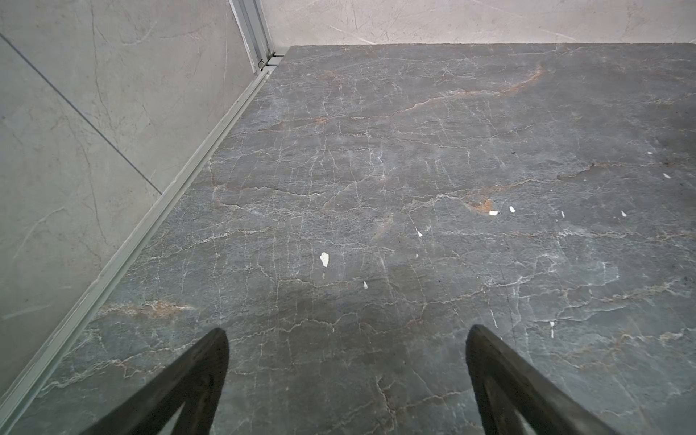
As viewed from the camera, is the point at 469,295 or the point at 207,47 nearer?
the point at 469,295

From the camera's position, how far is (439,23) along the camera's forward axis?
35.0 cm

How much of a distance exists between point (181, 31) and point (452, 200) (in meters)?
0.371

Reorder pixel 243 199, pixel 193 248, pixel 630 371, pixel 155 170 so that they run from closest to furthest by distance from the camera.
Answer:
pixel 630 371, pixel 193 248, pixel 243 199, pixel 155 170

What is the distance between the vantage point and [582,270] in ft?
0.503

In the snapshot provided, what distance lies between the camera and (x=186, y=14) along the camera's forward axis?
0.307 meters

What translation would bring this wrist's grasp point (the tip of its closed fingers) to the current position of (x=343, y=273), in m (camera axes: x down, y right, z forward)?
(-0.011, -0.003, 0.072)

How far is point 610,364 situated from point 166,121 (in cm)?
43.5

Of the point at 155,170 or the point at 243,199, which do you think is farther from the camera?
the point at 155,170

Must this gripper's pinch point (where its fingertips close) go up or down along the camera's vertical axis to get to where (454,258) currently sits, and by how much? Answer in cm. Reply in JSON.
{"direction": "up", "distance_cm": 2.1}

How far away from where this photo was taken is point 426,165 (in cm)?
21.9

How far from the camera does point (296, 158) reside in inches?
9.48

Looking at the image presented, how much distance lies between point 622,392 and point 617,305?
44 millimetres

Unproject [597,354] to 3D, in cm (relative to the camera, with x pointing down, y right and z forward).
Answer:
(7.0, 13.3, 12.8)

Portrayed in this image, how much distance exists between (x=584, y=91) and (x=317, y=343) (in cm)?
35.1

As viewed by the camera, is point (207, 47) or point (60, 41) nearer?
point (60, 41)

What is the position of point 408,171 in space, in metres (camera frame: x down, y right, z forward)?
(-0.034, 0.055, 0.216)

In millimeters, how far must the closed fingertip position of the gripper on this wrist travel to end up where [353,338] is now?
53

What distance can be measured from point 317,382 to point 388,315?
0.173ft

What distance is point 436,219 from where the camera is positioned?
185 mm

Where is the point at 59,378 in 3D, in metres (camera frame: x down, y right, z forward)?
(0.094, -0.173, 0.146)

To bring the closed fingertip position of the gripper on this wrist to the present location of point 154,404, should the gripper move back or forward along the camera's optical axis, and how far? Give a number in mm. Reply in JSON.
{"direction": "back", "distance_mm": 32}

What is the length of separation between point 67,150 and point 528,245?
381 mm

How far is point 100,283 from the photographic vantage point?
243mm

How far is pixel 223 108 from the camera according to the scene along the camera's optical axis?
0.378m

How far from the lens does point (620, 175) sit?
0.633 ft

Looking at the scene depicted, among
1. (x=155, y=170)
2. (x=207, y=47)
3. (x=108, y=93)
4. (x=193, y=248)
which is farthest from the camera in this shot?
(x=207, y=47)
